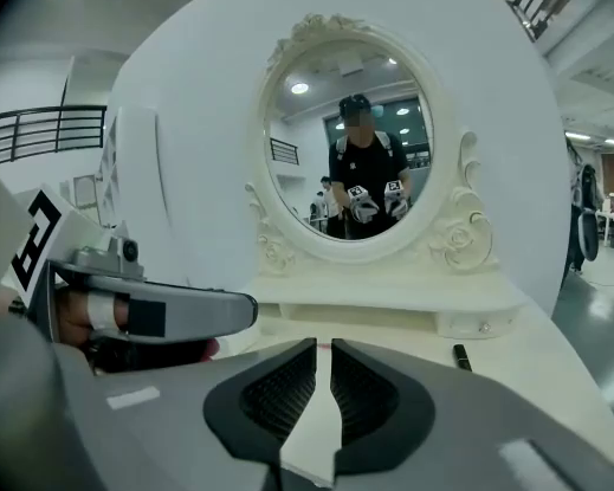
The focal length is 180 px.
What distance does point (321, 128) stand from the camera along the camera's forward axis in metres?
0.43

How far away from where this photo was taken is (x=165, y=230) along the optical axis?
0.92 metres

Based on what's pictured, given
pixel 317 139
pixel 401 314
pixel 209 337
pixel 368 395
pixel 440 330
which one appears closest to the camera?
pixel 368 395

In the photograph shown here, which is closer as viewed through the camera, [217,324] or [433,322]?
[217,324]

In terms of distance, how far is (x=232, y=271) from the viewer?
0.76m

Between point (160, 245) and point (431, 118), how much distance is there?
4.212 ft

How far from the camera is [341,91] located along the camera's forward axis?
0.37 meters

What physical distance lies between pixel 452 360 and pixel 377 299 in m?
0.18

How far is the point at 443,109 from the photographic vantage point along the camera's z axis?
0.858ft

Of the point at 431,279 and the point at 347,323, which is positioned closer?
the point at 431,279

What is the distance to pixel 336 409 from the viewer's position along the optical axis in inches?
8.30

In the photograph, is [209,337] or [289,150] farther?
[289,150]

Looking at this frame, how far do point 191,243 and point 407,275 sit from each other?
3.225 feet

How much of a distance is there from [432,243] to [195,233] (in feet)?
3.16

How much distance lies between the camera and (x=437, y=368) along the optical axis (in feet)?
0.19

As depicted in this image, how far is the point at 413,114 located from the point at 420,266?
361 mm

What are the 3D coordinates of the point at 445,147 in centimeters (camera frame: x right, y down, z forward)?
(28.0, -20.9, 28.3)

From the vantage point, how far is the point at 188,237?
871 millimetres

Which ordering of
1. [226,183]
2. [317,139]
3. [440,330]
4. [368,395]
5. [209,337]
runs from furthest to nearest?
[226,183] → [317,139] → [440,330] → [209,337] → [368,395]

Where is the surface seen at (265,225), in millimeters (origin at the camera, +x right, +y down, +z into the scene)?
(-127, -62, 549)

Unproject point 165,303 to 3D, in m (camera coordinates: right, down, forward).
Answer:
(-0.076, 0.030, 0.081)

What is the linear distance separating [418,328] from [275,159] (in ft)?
1.93

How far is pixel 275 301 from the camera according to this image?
447mm
